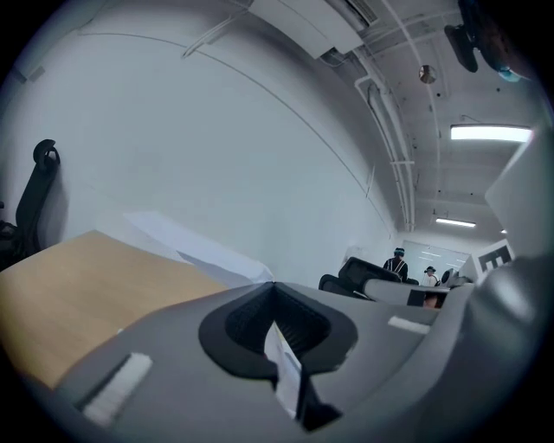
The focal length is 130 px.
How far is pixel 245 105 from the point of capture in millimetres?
714

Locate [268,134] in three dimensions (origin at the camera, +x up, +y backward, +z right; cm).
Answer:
(61.6, -84.3, -4.7)

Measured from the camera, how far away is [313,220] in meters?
1.213

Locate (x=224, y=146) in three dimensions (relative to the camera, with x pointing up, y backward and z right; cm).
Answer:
(44.6, -70.6, -30.9)

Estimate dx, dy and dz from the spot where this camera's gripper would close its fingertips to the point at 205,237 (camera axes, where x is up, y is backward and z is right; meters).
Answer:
(-0.055, -0.619, -0.429)

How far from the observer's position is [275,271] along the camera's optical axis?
3.445 ft

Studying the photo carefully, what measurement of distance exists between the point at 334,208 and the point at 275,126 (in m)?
1.015

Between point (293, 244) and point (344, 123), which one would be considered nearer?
point (293, 244)

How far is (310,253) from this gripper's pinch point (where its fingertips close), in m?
1.234

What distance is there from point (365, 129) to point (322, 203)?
5.922ft

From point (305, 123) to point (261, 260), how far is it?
1240mm

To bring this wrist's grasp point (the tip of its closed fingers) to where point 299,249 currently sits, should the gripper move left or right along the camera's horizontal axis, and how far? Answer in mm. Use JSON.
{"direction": "right", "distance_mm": 208}

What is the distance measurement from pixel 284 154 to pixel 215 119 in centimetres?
53.6

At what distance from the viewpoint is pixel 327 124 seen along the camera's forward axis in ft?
3.830

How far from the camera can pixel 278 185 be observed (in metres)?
0.952

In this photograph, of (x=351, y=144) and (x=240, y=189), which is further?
(x=351, y=144)

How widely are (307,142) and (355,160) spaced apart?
96.4 centimetres

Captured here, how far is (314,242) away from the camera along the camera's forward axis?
1271 millimetres

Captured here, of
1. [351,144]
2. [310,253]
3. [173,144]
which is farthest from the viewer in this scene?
[351,144]

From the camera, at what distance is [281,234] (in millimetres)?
1031

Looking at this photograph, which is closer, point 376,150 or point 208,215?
point 208,215

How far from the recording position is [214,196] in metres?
0.725

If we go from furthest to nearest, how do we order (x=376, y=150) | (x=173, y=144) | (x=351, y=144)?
1. (x=376, y=150)
2. (x=351, y=144)
3. (x=173, y=144)

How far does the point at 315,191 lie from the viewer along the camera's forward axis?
1178 millimetres

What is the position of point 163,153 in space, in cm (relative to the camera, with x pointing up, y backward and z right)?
(35.9, -53.1, -60.6)

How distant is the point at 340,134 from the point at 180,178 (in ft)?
5.513

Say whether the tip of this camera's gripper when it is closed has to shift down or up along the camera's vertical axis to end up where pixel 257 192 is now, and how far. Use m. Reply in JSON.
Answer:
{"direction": "up", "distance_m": 0.239}
